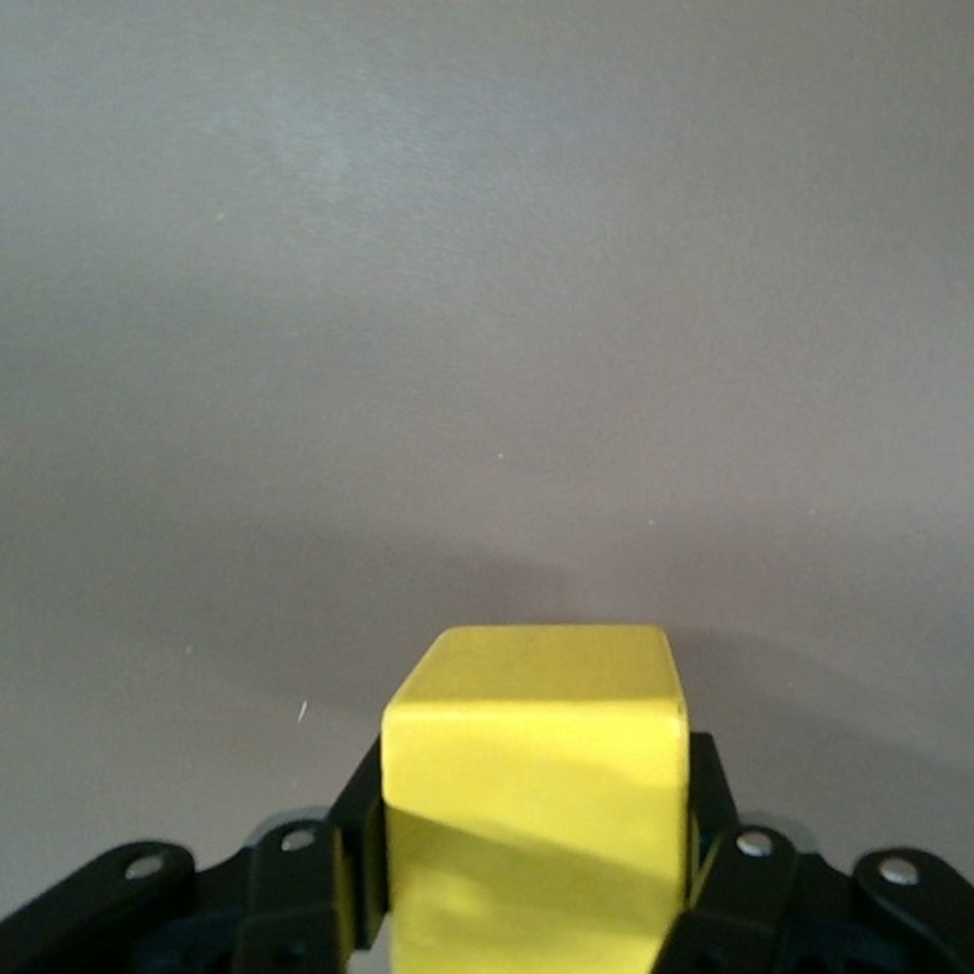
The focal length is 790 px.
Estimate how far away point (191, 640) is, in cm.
23.7
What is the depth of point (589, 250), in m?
0.207
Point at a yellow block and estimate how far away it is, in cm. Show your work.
Location: (532, 739)
Edges: (386, 800), (686, 800)
Size in pixels = 686 − 386 = 300 px
Real size ≈ 5.0 cm
Distance from the camera = focal length × real size ÷ size in pixels = 790 × 5.0 ÷ 300 = 13.2 cm
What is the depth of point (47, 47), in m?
0.213
